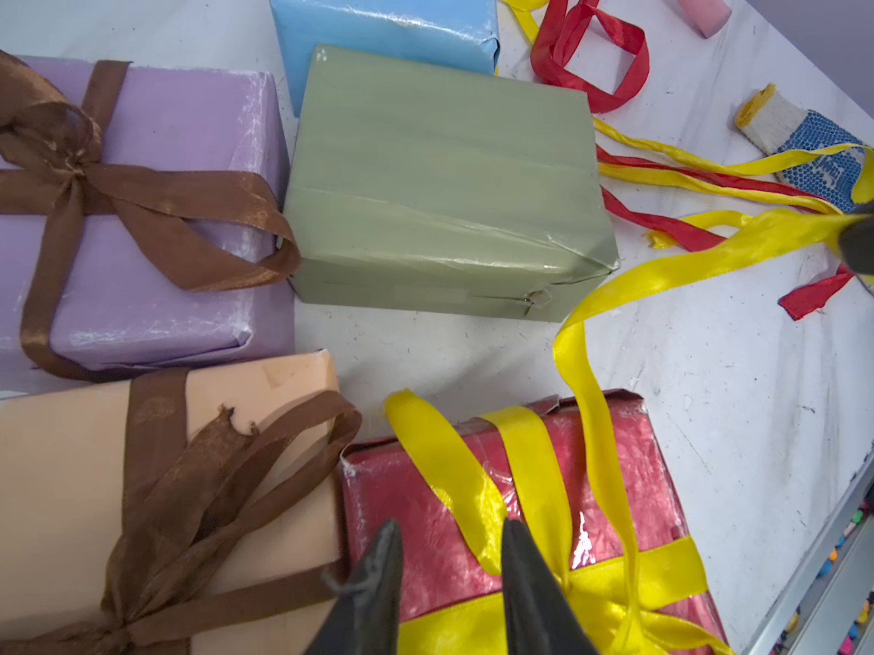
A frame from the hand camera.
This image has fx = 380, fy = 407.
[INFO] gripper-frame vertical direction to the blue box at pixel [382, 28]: Up
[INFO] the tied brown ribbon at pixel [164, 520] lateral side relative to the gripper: Left
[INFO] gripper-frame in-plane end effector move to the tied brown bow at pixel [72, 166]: Left: 153 millimeters, up: 74 millimeters
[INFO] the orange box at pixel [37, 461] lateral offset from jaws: Left: 150 millimeters
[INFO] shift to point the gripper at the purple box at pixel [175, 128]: Left: 128 millimeters, up: 87 millimeters
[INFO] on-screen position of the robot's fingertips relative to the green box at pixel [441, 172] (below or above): Below
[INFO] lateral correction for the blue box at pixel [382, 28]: Left
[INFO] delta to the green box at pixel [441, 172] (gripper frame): Left: 9 millimeters, up: 67 millimeters, forward: 153 millimeters
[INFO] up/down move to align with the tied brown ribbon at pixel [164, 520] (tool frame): Down: 25 millimeters
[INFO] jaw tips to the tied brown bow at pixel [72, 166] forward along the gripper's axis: 98 millimeters
